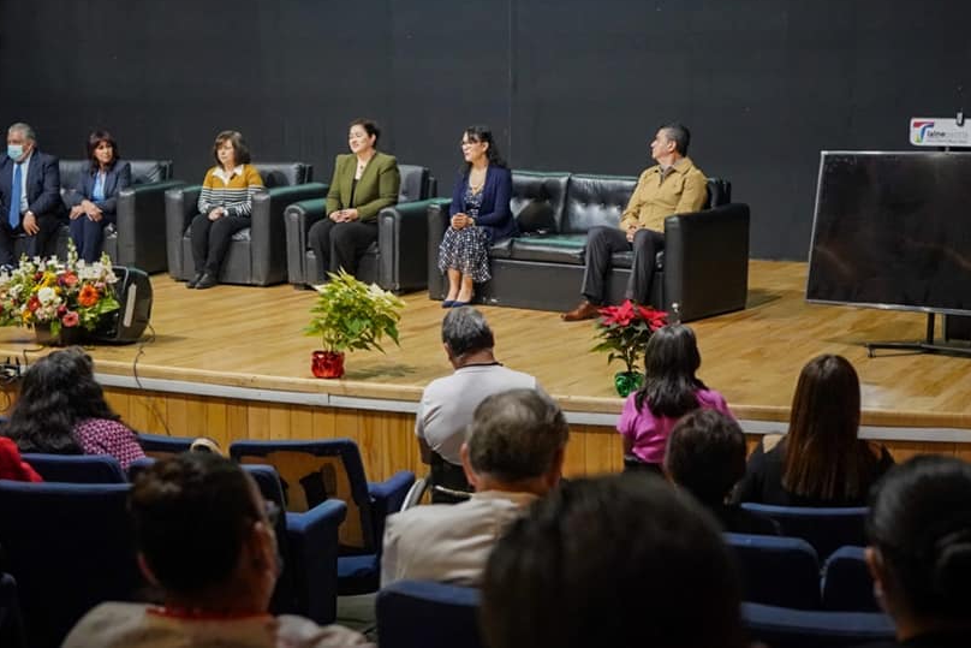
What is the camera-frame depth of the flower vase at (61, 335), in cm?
703.7
